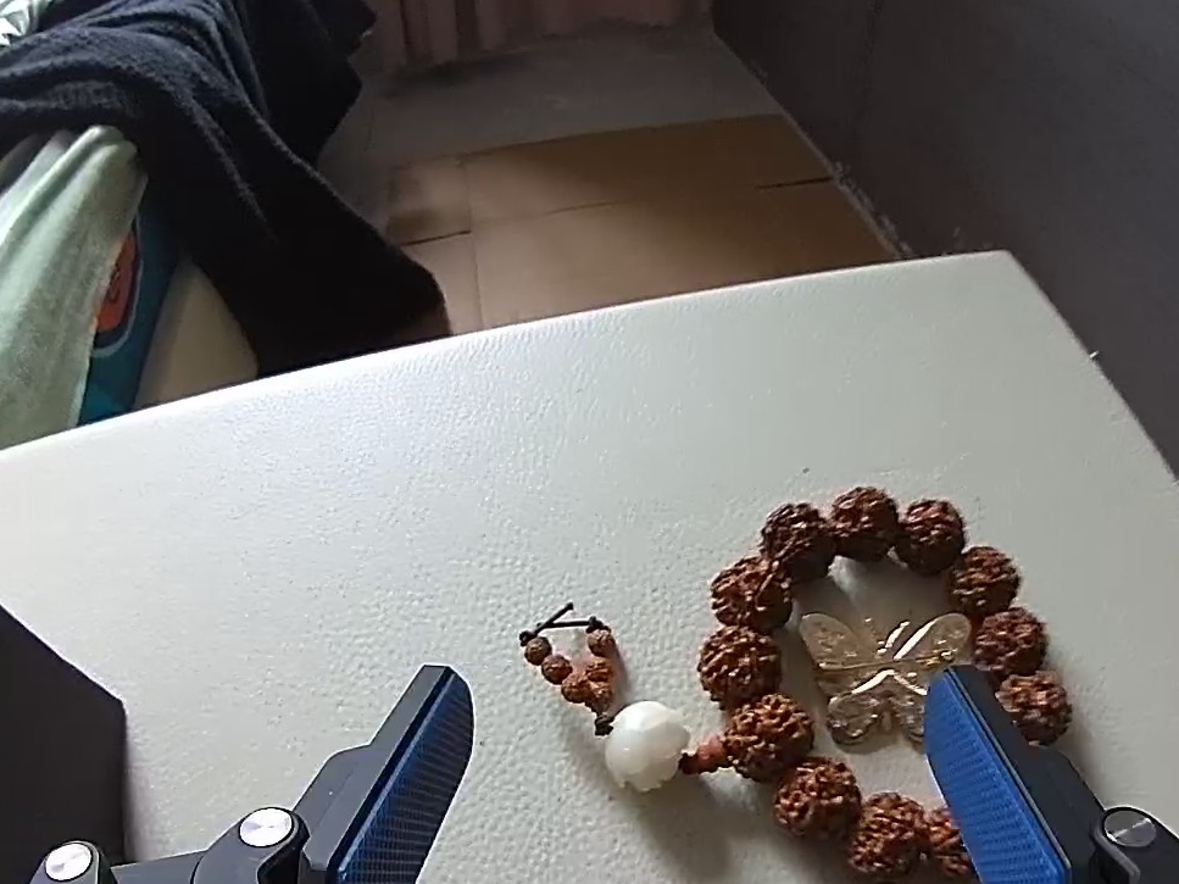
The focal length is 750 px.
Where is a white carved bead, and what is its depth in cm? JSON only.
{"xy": [646, 745], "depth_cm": 14.5}
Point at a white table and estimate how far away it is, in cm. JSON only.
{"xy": [445, 483], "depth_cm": 19.7}
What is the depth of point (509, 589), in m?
0.180
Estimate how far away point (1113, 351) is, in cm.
62.0
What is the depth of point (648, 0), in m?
1.285
